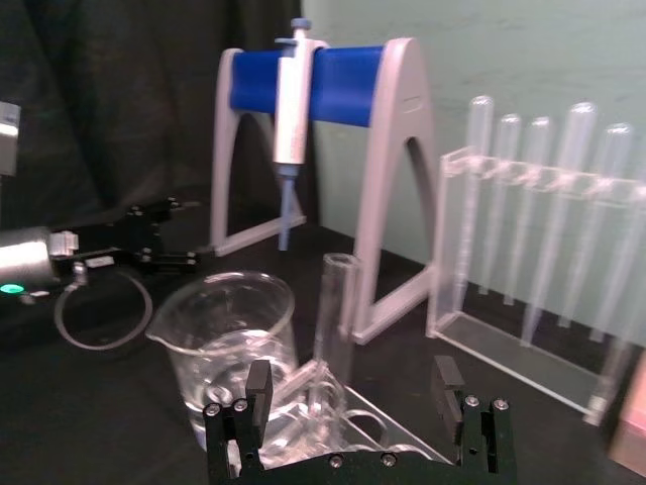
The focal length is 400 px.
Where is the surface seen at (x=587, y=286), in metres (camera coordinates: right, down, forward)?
(0.456, 0.074, 0.676)

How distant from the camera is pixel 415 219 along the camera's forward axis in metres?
0.882

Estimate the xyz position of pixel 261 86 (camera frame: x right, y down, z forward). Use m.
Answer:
(-0.071, -0.184, 0.464)

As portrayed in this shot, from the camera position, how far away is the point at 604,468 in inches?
10.91

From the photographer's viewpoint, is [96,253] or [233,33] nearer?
[96,253]

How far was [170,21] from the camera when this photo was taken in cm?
73.2

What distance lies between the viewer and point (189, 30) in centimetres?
75.6

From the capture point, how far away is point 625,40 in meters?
0.518

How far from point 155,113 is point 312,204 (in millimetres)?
411

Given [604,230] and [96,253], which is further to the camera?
[604,230]

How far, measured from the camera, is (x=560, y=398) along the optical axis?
0.326 m

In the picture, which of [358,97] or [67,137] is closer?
[358,97]

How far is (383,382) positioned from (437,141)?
0.551 m

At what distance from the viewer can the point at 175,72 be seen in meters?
0.772

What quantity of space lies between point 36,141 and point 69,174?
71 millimetres

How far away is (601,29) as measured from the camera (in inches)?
20.86

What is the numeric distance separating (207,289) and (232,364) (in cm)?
8.0
